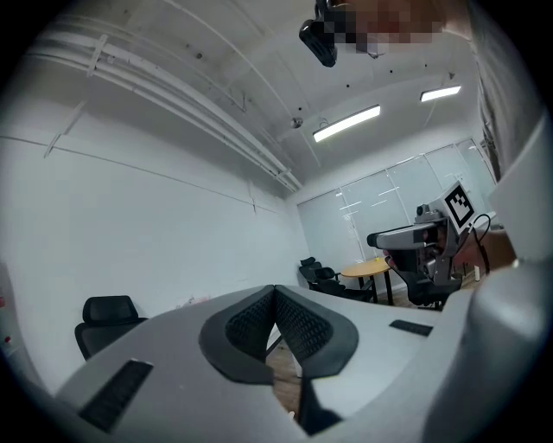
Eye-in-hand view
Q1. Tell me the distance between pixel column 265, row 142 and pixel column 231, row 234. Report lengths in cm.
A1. Approximately 189.6 centimeters.

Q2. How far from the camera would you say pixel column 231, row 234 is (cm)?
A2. About 136.6 centimeters from the camera.

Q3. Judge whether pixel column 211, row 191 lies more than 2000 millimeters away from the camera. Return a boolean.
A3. false

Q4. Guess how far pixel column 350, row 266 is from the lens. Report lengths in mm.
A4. Somewhere near 2006 millimeters.

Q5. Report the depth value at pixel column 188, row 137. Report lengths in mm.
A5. About 1152 millimeters from the camera.

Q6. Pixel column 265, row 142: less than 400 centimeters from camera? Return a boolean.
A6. true

